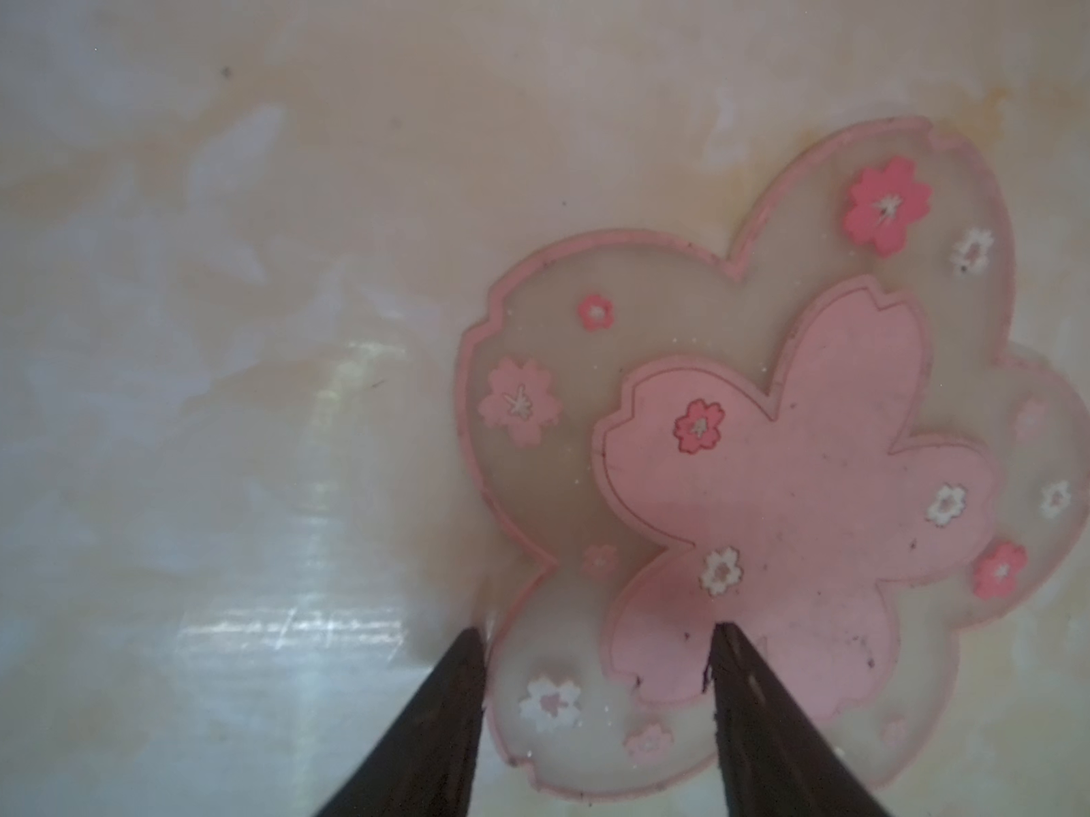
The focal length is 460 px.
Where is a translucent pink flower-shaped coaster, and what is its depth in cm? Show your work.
Location: (766, 440)
Endpoints: (528, 587), (1061, 378)
Apparent span = √((1061 - 528)² + (587 - 378)²) = 573 px
Physical span ≈ 13.3 cm
Depth = focal length · physical span / apparent span = 460 · 13.3 / 573 = 10.7 cm
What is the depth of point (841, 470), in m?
0.104
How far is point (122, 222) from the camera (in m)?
0.071
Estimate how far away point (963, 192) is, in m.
0.096
